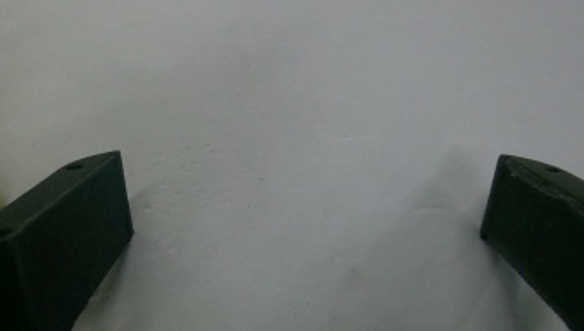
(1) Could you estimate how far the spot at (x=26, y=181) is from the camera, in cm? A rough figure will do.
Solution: It's roughly 10cm from the lens.
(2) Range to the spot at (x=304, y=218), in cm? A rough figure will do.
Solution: 10cm or so.
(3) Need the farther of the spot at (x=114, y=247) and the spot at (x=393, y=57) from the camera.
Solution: The spot at (x=393, y=57), it's more distant.
